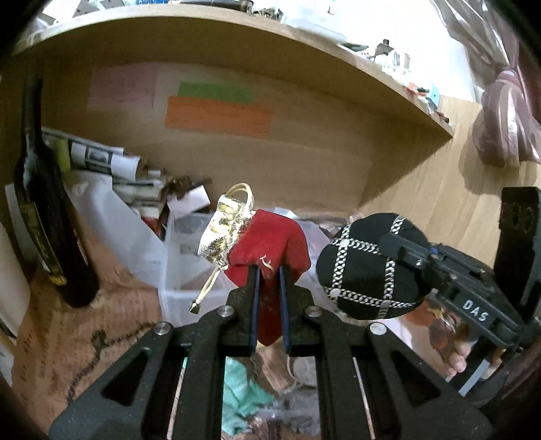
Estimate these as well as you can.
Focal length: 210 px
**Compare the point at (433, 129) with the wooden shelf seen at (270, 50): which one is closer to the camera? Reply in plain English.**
The wooden shelf seen at (270, 50) is closer.

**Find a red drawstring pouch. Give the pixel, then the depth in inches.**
(270, 237), 4.7 inches

